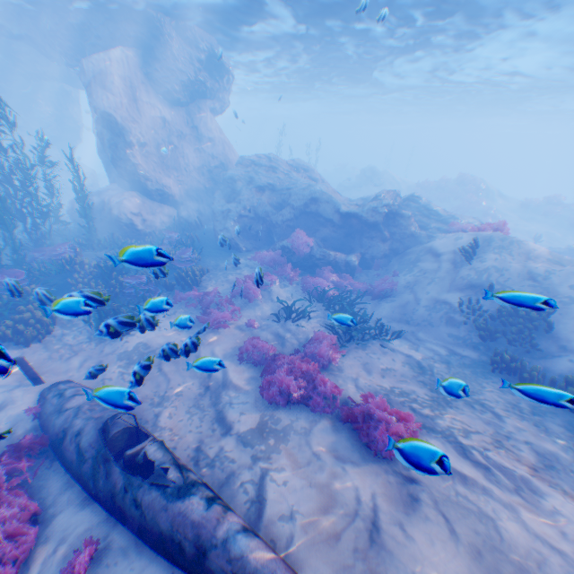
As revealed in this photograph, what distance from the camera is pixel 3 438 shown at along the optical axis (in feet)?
11.8

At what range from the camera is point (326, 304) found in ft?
40.5

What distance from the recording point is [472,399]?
7281 millimetres

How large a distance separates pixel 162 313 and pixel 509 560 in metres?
5.93

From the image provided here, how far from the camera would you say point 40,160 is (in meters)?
12.9

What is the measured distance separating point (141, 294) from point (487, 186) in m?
34.9

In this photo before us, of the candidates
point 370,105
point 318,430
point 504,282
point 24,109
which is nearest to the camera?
point 318,430

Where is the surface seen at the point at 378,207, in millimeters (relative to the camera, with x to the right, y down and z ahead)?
(4667, -4030, 14570)

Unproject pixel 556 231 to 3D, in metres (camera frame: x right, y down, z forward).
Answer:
(23.49, -4.81, 25.02)

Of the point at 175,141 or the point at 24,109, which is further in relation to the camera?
the point at 24,109

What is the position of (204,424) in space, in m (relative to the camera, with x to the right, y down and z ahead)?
(-1.92, 3.23, 6.73)

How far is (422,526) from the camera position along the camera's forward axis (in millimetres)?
4020

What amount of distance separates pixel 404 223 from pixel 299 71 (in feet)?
71.0

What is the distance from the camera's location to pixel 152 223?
16.8 meters

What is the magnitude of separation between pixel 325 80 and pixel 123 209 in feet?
85.3

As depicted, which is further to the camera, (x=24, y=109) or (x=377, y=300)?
(x=24, y=109)

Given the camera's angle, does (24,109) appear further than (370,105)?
No

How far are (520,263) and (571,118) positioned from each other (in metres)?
56.9

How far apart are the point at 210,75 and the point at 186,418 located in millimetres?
21806

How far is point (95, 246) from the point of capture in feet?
47.1

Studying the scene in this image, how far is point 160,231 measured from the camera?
1709 cm

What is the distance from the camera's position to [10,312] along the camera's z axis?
9.97 meters

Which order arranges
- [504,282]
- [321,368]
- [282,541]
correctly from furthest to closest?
[504,282]
[321,368]
[282,541]
